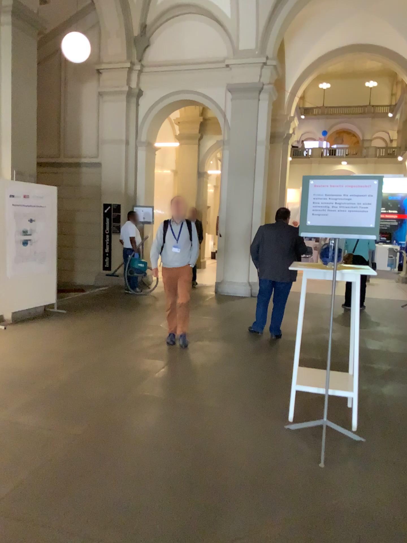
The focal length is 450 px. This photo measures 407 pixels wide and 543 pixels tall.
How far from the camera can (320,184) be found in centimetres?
295

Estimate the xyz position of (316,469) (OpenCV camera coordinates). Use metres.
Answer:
(0.68, 1.22, 2.75)

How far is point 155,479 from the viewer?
2.55 meters

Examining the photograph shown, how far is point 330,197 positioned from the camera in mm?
2934

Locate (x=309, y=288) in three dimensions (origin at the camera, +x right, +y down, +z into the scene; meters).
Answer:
(0.76, 0.13, 3.24)

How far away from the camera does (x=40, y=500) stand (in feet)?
7.64

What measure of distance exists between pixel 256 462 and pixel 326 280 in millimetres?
1286

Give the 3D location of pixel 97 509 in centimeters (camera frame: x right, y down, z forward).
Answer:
(-54, 121, 228)

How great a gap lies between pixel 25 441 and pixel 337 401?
7.91ft

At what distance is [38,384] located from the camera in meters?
3.92

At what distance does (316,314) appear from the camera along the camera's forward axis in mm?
3406

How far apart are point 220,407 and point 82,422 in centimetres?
107

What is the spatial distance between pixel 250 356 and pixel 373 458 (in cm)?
215

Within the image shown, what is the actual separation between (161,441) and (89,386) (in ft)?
3.85

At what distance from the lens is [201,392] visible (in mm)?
3891

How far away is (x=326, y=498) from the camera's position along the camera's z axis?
2.46m

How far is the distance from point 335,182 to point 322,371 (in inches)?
63.5

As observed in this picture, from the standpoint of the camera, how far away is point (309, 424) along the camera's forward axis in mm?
3320
